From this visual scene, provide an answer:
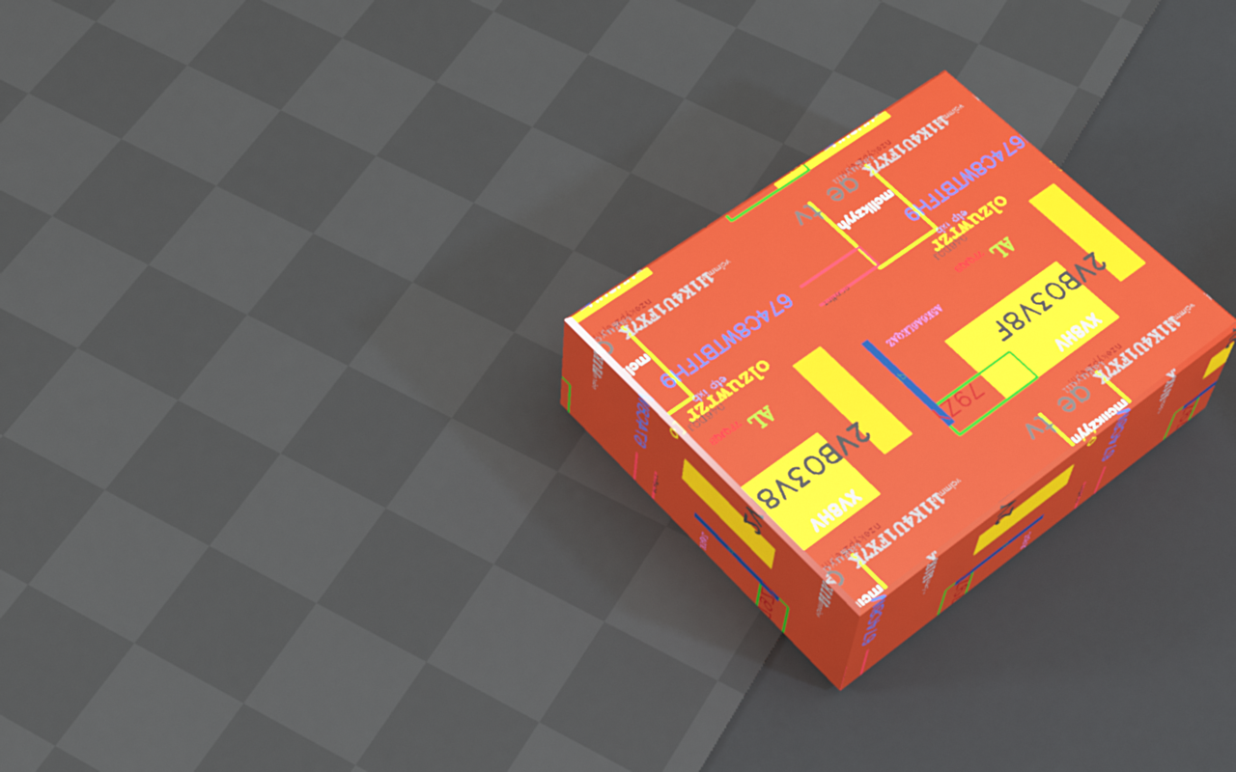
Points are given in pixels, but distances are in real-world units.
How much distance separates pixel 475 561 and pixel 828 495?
0.206 ft

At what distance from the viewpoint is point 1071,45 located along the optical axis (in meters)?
0.48

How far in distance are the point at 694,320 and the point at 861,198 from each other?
0.131 feet

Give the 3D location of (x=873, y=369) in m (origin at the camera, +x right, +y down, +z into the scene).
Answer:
(0.042, -0.003, 0.405)

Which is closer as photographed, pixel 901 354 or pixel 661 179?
pixel 901 354

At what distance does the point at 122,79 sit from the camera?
1.534 feet

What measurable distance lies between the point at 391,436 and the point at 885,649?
9.3cm

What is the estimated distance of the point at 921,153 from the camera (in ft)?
1.41

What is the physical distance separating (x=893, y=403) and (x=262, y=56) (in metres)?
0.15

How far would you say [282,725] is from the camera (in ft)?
1.29

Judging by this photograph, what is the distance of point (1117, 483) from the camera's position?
428 millimetres

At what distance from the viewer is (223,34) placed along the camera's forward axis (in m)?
0.47

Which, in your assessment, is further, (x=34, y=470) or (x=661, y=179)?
(x=661, y=179)

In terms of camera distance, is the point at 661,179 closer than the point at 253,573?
No

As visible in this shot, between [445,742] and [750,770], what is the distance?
4.9 centimetres

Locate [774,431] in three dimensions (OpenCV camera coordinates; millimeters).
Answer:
(25, 7, 397)

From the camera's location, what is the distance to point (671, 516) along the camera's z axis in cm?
41.8

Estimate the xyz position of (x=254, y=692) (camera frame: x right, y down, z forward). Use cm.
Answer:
(-5.9, 5.0, 39.7)

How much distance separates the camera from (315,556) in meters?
0.41

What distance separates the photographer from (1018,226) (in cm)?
42.3
